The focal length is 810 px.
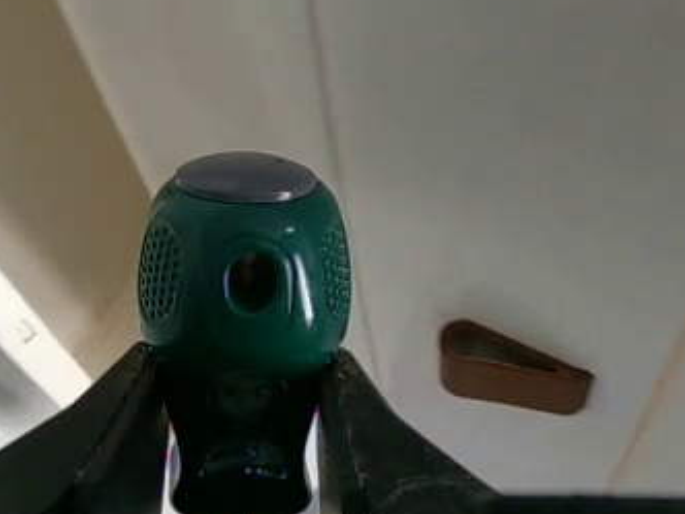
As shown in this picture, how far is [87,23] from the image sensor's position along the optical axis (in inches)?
7.46

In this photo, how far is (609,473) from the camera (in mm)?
214

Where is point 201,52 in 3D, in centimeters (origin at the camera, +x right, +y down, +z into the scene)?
(-3.1, -4.4, 17.4)

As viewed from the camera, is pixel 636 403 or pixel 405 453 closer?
pixel 405 453

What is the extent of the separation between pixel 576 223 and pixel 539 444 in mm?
99

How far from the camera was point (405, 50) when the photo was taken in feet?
0.45

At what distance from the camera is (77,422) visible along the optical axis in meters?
0.10

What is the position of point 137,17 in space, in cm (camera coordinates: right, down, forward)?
(-4.5, -5.3, 17.6)

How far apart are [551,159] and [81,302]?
0.28m

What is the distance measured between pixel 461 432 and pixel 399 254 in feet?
0.27

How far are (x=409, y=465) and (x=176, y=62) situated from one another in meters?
0.12

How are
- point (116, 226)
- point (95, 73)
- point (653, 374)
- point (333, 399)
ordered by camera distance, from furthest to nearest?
point (116, 226), point (95, 73), point (653, 374), point (333, 399)

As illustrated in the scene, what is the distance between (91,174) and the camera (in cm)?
33.5

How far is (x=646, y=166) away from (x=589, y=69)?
0.02m

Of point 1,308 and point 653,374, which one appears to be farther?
point 1,308

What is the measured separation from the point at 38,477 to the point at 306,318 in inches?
2.15

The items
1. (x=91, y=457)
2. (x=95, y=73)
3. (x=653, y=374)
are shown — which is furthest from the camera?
(x=95, y=73)

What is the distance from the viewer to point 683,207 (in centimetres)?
12.7

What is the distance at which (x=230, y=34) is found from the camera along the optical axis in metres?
0.16

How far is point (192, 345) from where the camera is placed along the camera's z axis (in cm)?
12.4

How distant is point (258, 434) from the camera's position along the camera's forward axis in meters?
0.10

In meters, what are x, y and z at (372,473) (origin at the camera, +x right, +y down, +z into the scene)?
(0.003, 0.023, 0.086)

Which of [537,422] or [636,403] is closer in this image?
[636,403]
